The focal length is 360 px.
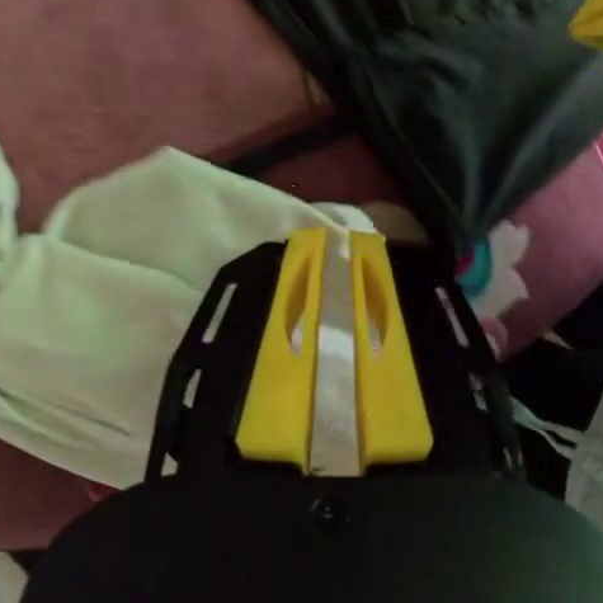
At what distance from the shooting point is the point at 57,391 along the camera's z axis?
15.9 cm

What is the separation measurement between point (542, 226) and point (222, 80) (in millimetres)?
233

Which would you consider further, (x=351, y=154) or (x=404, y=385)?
(x=351, y=154)

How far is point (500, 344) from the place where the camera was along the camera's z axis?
22.3 centimetres

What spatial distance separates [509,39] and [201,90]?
0.223 m

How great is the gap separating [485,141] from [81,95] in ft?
0.860

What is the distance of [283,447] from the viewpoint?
68mm

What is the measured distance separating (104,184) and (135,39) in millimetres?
100

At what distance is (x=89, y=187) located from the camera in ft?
0.560

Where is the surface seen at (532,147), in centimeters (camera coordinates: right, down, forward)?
(15.9, -10.1, 19.7)

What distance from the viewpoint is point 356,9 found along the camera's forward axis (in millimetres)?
177

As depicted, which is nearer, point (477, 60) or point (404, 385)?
point (404, 385)

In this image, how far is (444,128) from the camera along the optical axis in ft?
0.615

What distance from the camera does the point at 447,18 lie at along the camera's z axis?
0.593ft

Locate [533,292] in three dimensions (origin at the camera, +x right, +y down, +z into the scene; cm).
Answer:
(16.1, -0.1, 21.7)

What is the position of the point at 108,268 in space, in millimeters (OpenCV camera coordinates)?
(-92, -13, 157)

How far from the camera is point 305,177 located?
0.631 ft

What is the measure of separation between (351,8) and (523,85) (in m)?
0.135

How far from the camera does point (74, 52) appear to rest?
0.172 meters

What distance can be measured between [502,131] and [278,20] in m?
0.163

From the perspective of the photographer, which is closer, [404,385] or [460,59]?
[404,385]
